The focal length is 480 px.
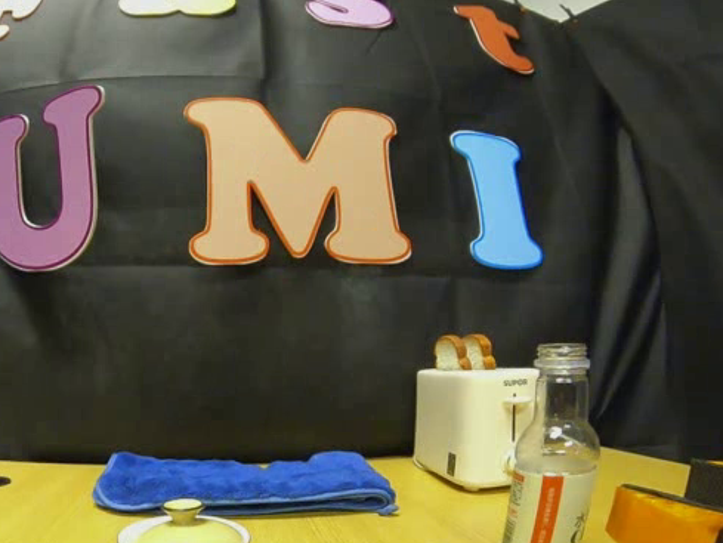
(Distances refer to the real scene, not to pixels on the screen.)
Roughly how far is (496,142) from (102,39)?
74.6 centimetres

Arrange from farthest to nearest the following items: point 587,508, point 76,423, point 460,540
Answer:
point 76,423, point 460,540, point 587,508

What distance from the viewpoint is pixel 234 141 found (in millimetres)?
701

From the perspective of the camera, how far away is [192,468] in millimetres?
520

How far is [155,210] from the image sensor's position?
0.665 meters

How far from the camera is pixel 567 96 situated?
38.85 inches

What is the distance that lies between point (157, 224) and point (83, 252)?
122mm

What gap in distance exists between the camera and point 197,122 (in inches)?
27.08

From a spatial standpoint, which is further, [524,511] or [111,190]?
[111,190]

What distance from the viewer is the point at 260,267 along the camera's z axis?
696mm

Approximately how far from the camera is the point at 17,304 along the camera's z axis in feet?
1.962

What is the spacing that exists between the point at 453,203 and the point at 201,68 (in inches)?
19.44

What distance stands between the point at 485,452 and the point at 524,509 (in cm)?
27.9

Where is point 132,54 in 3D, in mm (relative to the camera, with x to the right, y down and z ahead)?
(-356, -467, 706)

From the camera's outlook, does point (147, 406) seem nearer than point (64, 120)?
No

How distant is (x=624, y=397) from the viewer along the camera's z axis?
33.18 inches

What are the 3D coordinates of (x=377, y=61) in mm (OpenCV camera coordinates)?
(62, -459, 840)

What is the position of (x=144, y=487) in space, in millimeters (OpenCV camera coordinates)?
(-219, 252, 411)

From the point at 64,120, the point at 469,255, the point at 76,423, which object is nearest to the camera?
the point at 64,120

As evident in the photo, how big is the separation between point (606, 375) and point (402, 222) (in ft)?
1.705

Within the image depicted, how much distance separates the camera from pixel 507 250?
0.830 meters

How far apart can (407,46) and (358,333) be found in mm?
657

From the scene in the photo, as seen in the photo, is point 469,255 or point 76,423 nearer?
point 76,423
